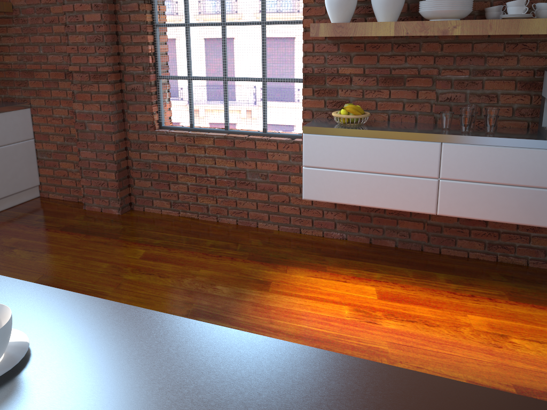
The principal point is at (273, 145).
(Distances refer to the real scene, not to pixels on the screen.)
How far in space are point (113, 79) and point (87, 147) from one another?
0.63m

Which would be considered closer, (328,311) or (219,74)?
(328,311)

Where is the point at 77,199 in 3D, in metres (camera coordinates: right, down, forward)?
(-1.74, 0.48, 4.16)

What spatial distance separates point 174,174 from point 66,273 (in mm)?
1132

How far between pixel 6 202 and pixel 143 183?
122 centimetres

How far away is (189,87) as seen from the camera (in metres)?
3.61

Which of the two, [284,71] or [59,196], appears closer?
[59,196]

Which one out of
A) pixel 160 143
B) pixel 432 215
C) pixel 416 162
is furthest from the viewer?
pixel 160 143

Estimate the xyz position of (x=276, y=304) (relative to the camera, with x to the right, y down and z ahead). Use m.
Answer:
(0.02, 0.85, 2.53)

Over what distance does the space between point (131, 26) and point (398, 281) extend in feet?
8.60

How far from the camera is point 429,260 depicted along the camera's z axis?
3.00 meters

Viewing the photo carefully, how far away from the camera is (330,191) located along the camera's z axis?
2.92 m

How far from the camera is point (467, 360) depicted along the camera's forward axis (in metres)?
2.07

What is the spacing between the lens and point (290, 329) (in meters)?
2.31

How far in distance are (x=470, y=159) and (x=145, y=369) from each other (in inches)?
89.7

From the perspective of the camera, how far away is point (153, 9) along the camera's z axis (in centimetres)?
357

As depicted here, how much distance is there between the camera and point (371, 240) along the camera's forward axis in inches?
128

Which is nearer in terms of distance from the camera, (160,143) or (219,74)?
(160,143)

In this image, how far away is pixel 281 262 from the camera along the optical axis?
2.99 meters

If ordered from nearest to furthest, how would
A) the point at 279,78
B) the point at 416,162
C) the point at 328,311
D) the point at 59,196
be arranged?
the point at 328,311 < the point at 416,162 < the point at 279,78 < the point at 59,196

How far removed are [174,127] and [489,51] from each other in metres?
2.30

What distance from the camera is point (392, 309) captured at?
246cm

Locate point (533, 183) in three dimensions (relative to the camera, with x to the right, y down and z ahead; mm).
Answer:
(1380, 202, 2496)
